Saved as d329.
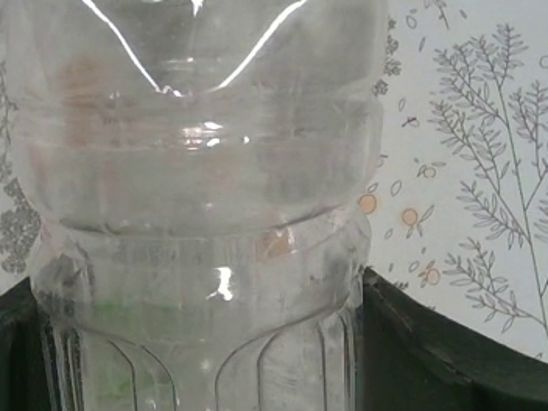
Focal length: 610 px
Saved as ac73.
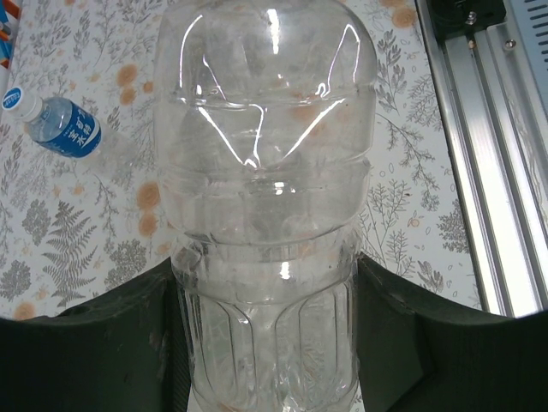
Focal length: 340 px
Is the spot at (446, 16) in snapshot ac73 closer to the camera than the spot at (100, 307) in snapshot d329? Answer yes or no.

No.

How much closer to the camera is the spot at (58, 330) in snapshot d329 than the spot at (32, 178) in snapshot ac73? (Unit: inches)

16.6in.

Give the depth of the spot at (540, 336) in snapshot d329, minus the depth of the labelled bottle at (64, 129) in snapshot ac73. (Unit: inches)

-2.2in.

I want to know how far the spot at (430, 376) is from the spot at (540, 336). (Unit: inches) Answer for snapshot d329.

About 10.2in.

